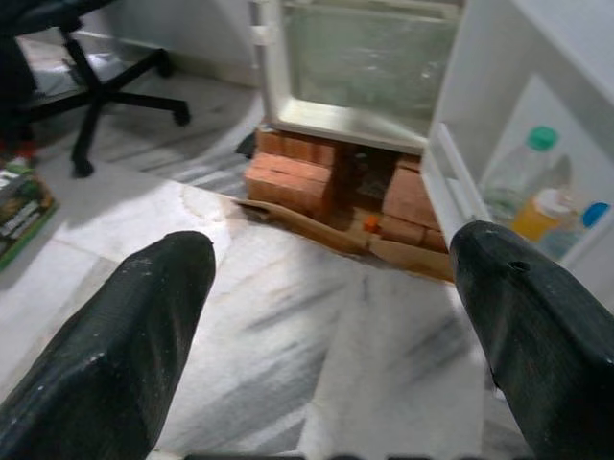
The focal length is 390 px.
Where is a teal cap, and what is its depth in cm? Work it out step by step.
Position in the image: (542, 139)
Edges: (531, 133), (554, 144)
Apparent size = sqrt((554 - 531)^2 + (144 - 133)^2) = 25 px
Actual size: about 2.9 cm
Depth = focal length * actual size / apparent size = 390 * 2.9 / 25 = 45.2 cm
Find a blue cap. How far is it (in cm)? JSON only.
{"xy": [596, 211], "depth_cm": 38.0}
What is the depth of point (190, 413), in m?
0.749
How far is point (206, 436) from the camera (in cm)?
72.4
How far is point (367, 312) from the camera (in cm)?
84.3
